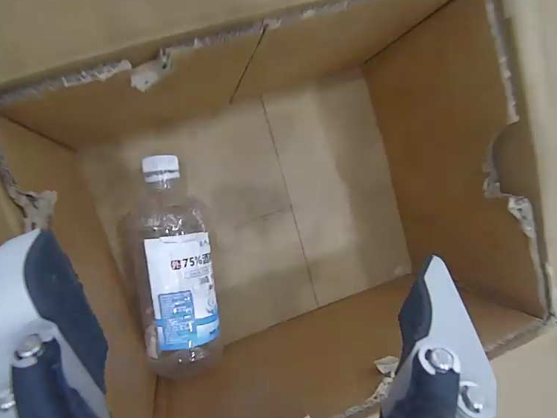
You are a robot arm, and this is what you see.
Query: To centre the bottle located at [169, 239] in the photo, should the camera be panned right or left?
Result: left
Query: A vertical line starts at the photo's centre and slides sideways. To cross the bottle located at [169, 239] before reaching a side edge, which way should it slide, left or right?
Result: left
